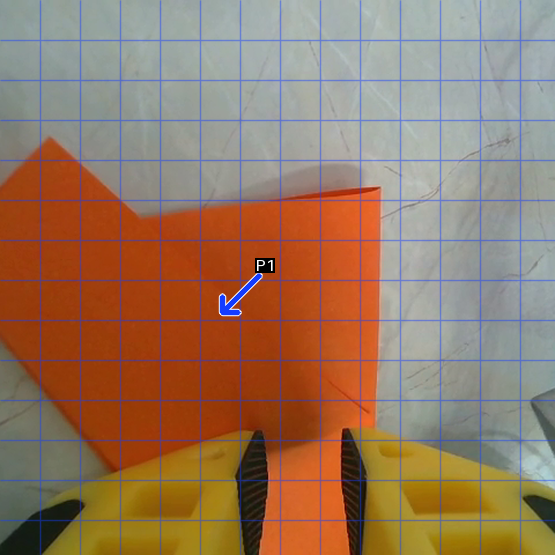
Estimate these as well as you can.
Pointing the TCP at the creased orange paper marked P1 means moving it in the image up.
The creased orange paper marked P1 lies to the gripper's left.
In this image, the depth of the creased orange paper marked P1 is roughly 78 millimetres.
